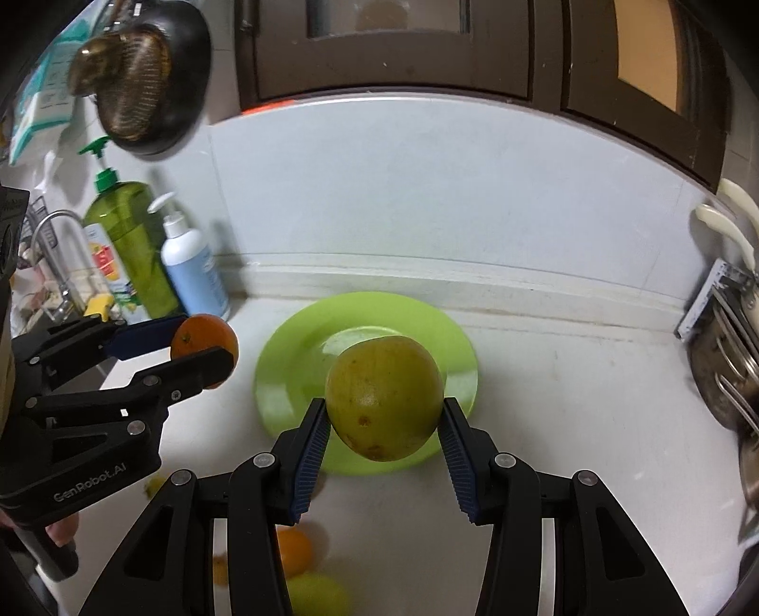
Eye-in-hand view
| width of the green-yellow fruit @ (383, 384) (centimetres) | 3.9 |
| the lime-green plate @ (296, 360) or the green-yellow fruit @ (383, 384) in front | green-yellow fruit |
